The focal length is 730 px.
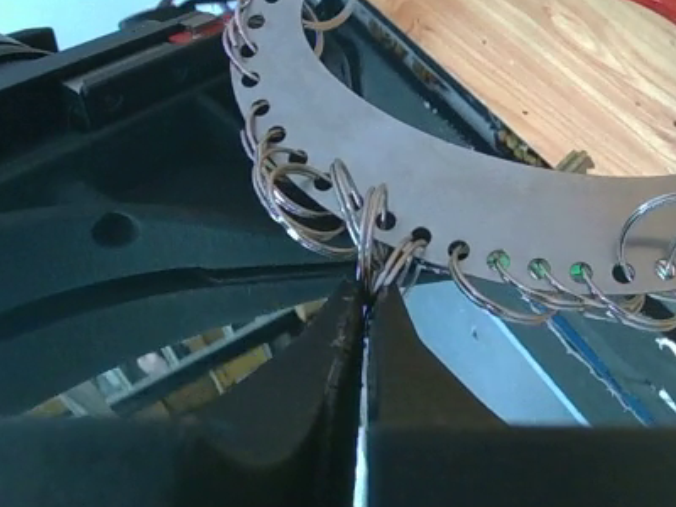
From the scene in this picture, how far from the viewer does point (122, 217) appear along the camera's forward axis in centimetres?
15.4

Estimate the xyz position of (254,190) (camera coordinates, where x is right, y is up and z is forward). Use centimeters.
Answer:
(-1.9, 1.5, 16.8)

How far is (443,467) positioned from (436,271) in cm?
12.1

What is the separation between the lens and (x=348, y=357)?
0.099 meters

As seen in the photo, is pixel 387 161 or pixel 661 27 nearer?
pixel 387 161

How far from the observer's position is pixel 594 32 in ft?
0.803

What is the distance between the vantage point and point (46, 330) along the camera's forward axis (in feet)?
0.526

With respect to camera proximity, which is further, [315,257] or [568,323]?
[568,323]

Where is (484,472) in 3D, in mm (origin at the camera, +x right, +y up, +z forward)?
(6, -10, 32)

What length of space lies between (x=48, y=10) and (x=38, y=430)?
833 millimetres

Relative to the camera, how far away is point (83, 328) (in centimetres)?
16.3

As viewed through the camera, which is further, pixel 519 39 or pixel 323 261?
pixel 519 39

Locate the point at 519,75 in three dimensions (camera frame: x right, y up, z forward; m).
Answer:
(0.079, 0.077, 0.304)

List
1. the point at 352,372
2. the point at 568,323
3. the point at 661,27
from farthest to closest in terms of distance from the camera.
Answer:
the point at 568,323
the point at 661,27
the point at 352,372

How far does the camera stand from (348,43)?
0.470m

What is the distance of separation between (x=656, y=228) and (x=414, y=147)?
0.053 meters

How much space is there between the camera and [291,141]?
157 millimetres

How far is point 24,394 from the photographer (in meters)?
0.167

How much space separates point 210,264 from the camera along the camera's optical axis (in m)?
0.159

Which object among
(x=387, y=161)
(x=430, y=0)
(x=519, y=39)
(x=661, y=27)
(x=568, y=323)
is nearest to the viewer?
(x=387, y=161)

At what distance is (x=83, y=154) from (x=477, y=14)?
207 mm

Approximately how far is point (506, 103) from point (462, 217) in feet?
0.650

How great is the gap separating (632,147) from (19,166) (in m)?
0.202
